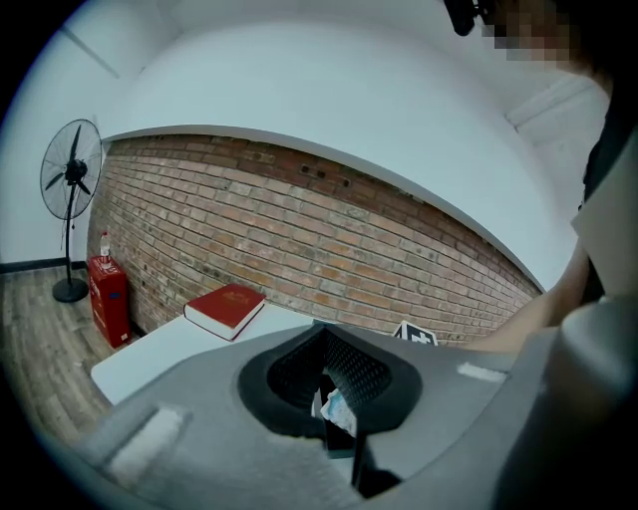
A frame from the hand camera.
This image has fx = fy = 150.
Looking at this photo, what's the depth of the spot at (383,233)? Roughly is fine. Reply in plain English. From where the picture was taken, the spot at (383,233) is about 65 cm away.
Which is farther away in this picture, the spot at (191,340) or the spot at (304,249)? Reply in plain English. Of the spot at (191,340) and the spot at (304,249), the one with the larger depth is the spot at (304,249).
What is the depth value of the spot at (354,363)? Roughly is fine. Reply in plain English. The spot at (354,363) has a depth from the camera of 6 cm.
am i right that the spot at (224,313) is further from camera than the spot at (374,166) No.
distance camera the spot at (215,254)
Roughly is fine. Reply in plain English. The spot at (215,254) sits 63 cm from the camera.
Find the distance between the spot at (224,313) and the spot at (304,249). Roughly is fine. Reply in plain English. The segment joining the spot at (224,313) and the spot at (304,249) has a length of 39 cm.
